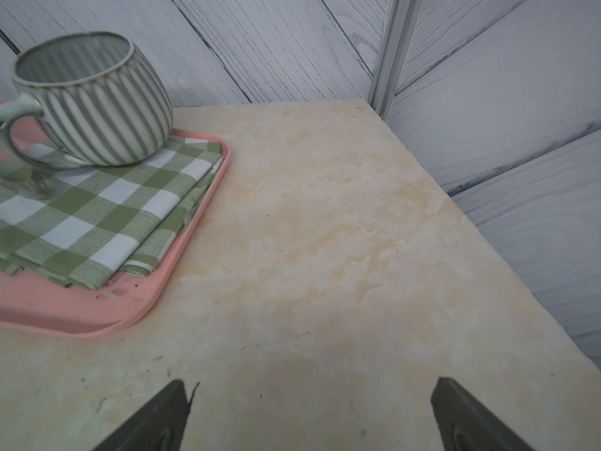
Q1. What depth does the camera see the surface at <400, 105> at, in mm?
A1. approx. 455 millimeters

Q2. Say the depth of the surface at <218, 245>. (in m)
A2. approx. 0.229 meters

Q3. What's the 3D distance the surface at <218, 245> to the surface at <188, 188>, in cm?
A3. approx. 6.7 centimeters

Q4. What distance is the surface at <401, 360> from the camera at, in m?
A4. approx. 0.195 meters

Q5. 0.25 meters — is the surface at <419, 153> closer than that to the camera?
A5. nope

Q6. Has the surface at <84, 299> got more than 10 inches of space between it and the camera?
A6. nope

